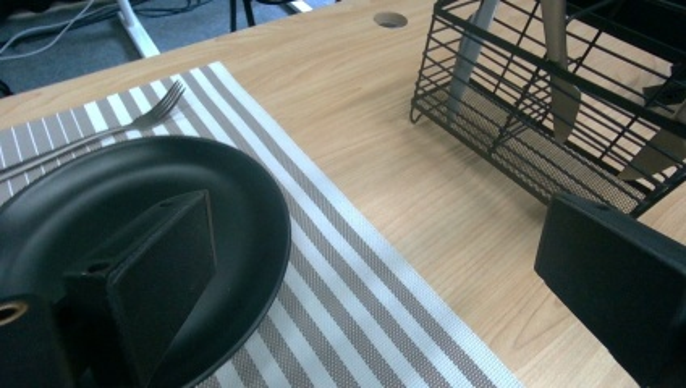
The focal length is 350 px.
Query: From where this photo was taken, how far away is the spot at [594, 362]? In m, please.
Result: 0.230
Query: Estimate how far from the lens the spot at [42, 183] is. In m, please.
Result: 0.263
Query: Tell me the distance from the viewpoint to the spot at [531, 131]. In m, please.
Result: 0.356
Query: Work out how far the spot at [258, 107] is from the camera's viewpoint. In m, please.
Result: 0.373
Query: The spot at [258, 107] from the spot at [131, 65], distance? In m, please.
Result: 0.175
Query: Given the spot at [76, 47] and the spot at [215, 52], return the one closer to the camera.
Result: spot at [215, 52]
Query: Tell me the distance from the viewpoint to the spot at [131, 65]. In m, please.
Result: 0.412
